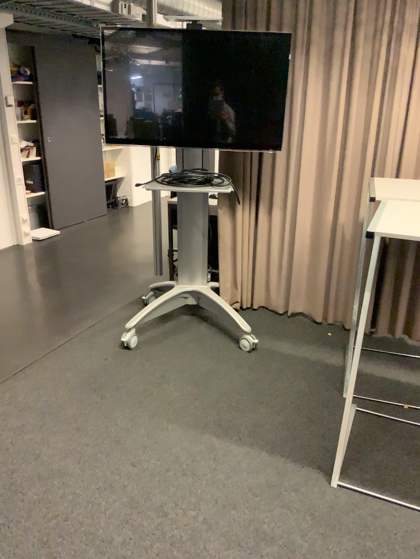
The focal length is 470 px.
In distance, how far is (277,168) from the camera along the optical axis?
317 centimetres

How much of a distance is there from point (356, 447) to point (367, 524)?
1.35 ft

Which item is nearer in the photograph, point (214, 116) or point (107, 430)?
point (107, 430)

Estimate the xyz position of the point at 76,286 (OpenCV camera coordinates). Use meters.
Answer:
(-1.13, 0.11, 3.97)

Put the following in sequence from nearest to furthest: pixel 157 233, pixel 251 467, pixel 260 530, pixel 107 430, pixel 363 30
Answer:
pixel 260 530, pixel 251 467, pixel 107 430, pixel 363 30, pixel 157 233

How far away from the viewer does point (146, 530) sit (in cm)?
173

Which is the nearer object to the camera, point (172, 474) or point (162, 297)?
point (172, 474)

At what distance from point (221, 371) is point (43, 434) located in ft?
3.39

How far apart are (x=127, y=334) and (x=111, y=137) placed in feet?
4.01

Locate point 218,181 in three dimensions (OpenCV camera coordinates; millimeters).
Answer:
(59, -569, 2873)

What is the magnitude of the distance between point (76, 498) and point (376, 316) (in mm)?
2234

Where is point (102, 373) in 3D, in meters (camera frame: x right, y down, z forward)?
(-0.62, 0.58, 2.70)

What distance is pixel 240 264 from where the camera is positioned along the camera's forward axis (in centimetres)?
344

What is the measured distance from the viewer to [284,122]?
3061 mm

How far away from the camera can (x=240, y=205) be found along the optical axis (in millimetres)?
3299

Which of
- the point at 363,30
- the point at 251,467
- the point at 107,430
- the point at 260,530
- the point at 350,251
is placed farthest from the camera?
the point at 350,251

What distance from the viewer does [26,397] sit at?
97.0 inches

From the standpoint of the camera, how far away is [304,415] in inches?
93.0

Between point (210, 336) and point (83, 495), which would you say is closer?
point (83, 495)

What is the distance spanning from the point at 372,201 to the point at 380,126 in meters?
0.90

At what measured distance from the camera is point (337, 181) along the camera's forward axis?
10.0 feet

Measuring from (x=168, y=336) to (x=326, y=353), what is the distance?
3.40ft

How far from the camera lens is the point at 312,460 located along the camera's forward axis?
206cm
